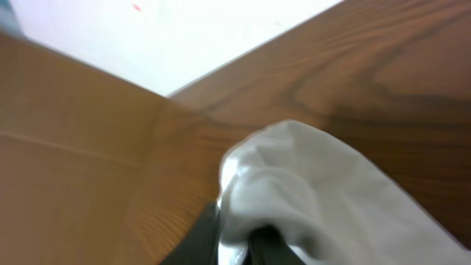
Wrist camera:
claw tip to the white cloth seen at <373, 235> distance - 0.10 m
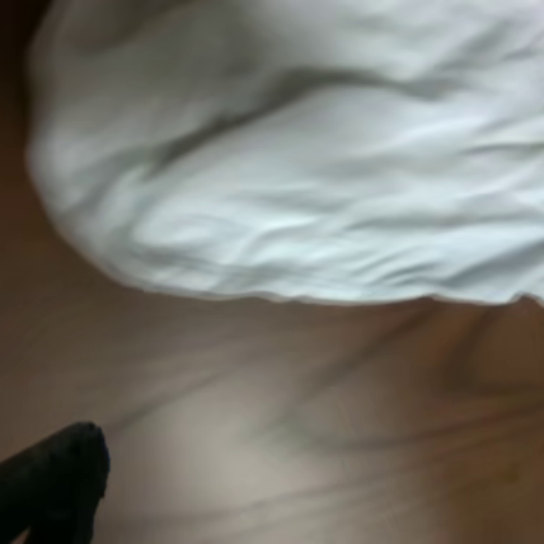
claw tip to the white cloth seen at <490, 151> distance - 0.21 m
